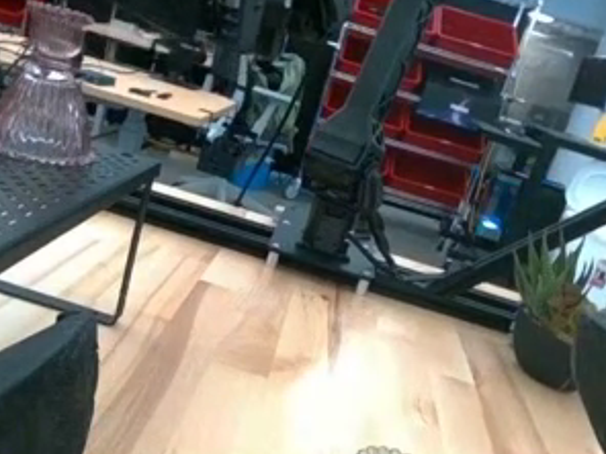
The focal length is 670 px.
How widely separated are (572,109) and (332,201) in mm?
3591

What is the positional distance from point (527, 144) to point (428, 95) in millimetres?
640

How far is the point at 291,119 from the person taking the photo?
3780 mm

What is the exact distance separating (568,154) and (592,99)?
1.183ft

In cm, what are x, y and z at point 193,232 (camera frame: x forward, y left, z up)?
(78.5, 13.0, -0.6)

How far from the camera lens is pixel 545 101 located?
403.9 centimetres

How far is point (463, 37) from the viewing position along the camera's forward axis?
388.2 centimetres

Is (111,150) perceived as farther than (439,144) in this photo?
No

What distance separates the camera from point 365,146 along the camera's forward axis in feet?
2.418

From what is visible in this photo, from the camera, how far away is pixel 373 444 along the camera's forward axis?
0.471 m

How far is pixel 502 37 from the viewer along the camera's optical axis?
391.5 cm

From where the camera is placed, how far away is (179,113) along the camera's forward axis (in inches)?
79.30

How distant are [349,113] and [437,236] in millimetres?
3163

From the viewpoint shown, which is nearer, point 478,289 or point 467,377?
point 467,377

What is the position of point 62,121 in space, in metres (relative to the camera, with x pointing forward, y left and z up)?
(0.408, 0.150, 0.065)

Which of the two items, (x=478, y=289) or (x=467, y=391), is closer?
(x=467, y=391)

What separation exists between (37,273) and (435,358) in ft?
1.237

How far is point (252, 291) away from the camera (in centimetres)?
67.3

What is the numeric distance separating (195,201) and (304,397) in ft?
1.321

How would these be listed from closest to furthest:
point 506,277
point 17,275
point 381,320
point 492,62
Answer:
point 17,275 → point 381,320 → point 506,277 → point 492,62

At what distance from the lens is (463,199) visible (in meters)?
3.882

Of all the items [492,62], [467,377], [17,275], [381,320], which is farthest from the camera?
[492,62]

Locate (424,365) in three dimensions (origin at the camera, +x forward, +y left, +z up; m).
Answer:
(0.621, -0.113, -0.129)
